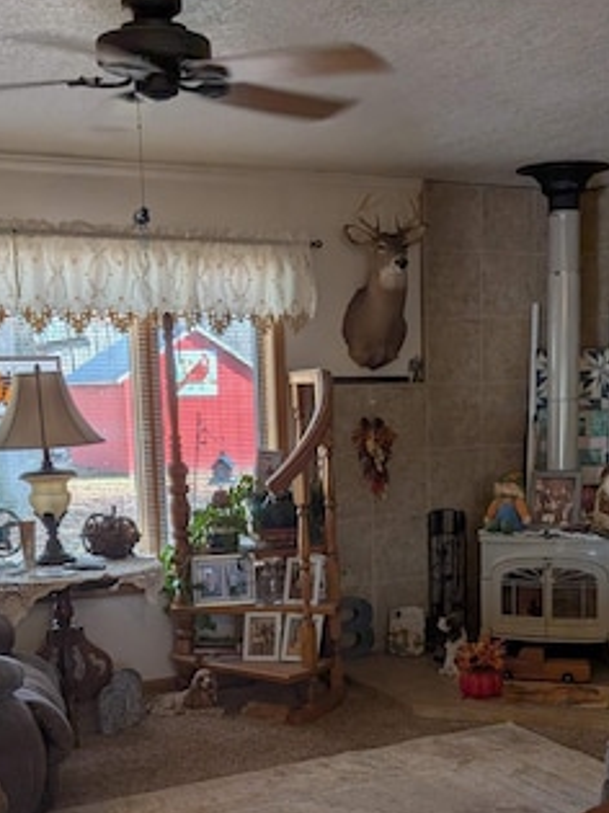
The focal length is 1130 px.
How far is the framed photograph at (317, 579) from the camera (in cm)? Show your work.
Edges: (317, 553), (317, 606)
Actual size ≈ 22.5 cm
Size in pixels = 606 − 553 = 53 px
Depth = focal length × actual size ÷ size in pixels = 1130 × 22.5 ÷ 53 = 479.7 cm
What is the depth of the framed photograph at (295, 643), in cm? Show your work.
Edges: (297, 612), (297, 663)
Actual size ≈ 21.9 cm
Size in pixels = 663 − 612 = 51 px
Depth = focal length × actual size ÷ size in pixels = 1130 × 21.9 ÷ 51 = 485.2 cm
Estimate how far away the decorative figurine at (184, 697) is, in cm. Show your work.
Edges: (148, 704), (217, 690)
Actual size ≈ 30.7 cm
Size in pixels = √((217 − 148)² + (704 − 690)²) = 70 px
Depth = focal length × actual size ÷ size in pixels = 1130 × 30.7 ÷ 70 = 495.6 cm
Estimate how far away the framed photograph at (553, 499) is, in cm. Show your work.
Edges: (556, 470), (556, 527)
Actual size ≈ 27.5 cm
Size in pixels = 527 − 470 = 57 px
Depth = focal length × actual size ÷ size in pixels = 1130 × 27.5 ÷ 57 = 545.2 cm
